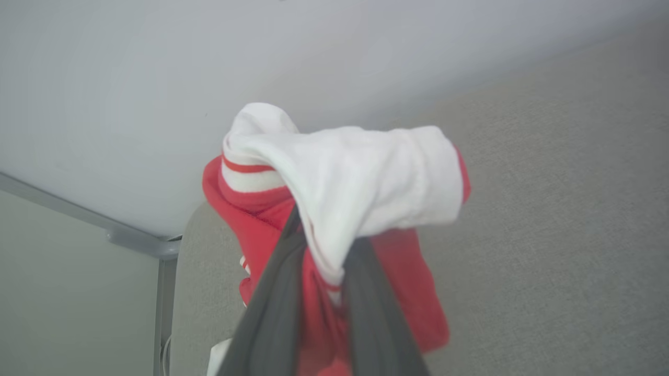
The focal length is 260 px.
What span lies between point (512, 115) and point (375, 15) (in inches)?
9.53

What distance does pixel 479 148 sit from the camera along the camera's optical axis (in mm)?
322

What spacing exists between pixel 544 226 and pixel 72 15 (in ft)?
2.019

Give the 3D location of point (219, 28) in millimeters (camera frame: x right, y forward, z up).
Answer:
(-160, 359, 217)

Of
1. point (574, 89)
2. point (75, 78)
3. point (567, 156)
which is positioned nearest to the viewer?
point (567, 156)

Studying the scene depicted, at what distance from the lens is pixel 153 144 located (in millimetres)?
509

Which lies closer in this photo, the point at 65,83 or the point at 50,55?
the point at 50,55

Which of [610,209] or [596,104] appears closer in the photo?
[610,209]

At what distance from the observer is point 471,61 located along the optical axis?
0.463 metres

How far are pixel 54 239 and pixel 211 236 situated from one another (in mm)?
408

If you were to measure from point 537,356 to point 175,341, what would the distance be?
0.379 meters

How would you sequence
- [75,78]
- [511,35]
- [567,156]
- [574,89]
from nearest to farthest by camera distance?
[567,156]
[574,89]
[75,78]
[511,35]

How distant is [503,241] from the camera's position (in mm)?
254

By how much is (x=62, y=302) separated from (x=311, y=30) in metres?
0.683

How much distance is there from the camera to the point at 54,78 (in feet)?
1.223

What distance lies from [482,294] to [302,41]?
40.4cm

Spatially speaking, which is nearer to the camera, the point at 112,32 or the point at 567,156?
the point at 567,156

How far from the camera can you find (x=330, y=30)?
384 mm

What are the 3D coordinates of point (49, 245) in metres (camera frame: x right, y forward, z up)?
(-0.556, 0.477, -0.129)

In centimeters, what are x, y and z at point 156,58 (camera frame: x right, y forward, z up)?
(-26.6, 37.9, 18.5)

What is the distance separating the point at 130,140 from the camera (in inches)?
19.26

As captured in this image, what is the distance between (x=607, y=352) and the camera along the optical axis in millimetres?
191

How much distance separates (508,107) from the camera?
348 mm
